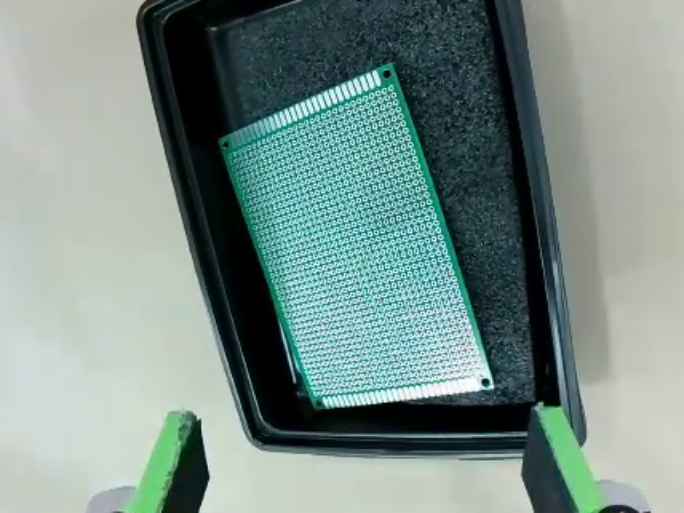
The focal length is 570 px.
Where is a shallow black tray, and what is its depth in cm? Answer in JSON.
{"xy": [187, 202], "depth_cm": 21.3}
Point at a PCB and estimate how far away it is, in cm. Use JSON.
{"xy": [353, 246], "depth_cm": 21.2}
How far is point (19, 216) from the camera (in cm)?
31.2
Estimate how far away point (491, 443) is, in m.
0.195
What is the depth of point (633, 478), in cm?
20.8
